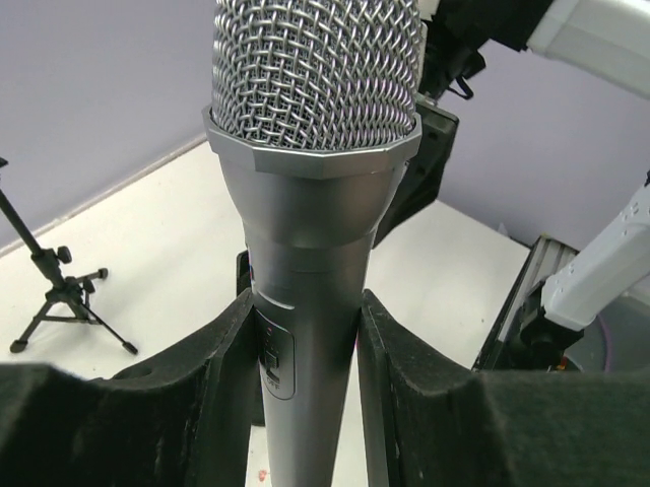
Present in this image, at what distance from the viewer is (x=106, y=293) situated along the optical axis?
621mm

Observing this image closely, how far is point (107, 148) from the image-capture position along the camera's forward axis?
2.390 ft

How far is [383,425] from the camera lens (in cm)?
7.5

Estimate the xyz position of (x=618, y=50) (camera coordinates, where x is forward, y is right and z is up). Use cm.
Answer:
(29.6, 21.8, 14.9)

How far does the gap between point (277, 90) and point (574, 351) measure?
0.743m

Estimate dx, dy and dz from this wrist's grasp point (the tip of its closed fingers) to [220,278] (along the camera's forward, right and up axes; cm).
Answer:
(51.6, -17.2, -3.2)

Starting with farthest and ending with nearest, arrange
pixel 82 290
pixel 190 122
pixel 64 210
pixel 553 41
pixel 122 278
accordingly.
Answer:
pixel 190 122
pixel 64 210
pixel 122 278
pixel 82 290
pixel 553 41

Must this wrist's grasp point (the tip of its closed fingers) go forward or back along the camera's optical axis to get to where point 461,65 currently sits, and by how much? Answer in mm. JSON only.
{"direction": "forward", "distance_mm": 194}

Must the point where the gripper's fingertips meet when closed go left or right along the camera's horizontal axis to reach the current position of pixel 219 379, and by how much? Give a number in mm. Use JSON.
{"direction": "left", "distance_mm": 17}

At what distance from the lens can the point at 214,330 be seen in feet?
0.334

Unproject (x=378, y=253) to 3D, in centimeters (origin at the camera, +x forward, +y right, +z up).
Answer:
(74.1, 9.4, -0.9)

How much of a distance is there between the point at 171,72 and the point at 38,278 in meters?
0.440

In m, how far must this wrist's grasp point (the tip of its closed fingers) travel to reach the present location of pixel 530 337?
0.497

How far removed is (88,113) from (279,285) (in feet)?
2.368

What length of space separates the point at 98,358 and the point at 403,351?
593 mm

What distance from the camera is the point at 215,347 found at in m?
0.090

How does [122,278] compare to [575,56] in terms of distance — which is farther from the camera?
[122,278]

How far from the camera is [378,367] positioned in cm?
8.2

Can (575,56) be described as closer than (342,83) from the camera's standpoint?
No

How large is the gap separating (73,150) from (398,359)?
0.770m

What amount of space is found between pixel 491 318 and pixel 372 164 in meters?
0.668

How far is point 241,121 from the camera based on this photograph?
8.0 cm

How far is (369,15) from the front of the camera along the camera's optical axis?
74 millimetres

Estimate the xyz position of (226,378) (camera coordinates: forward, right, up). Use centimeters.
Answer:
(9.1, -2.3, -3.0)

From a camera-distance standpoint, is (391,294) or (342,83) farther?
(391,294)

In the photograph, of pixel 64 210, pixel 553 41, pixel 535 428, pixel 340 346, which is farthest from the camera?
pixel 64 210

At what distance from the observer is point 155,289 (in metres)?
0.636
